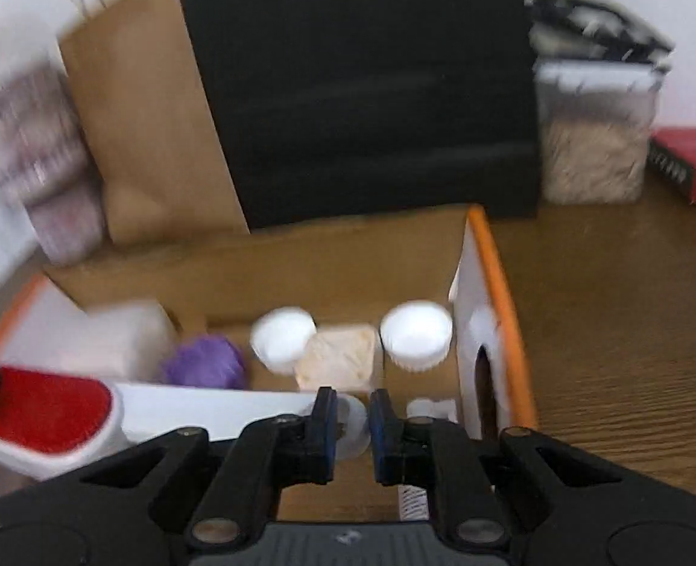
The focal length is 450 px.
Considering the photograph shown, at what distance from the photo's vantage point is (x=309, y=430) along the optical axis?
101mm

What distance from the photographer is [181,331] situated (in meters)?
0.321

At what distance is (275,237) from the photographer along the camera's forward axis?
0.272 metres

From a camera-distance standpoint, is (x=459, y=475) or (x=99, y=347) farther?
(x=99, y=347)

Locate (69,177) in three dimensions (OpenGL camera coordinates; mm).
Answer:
(-326, 126, -444)

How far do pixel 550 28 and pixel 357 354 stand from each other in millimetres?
272

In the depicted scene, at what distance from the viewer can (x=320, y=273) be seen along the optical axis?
0.285 m

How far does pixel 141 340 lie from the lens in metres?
0.272

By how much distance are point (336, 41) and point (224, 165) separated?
0.163 m

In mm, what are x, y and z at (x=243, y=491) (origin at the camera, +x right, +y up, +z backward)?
(-17, -34, -67)

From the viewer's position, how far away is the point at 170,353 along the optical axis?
29.8 cm

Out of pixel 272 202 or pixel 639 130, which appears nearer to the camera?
pixel 639 130

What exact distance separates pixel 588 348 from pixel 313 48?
0.276m

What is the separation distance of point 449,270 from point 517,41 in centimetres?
17.0

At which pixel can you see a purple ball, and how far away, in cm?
[205, 362], 26.4 cm

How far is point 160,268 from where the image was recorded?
0.296 meters

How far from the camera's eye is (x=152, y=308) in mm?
291

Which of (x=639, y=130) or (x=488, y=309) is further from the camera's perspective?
(x=639, y=130)
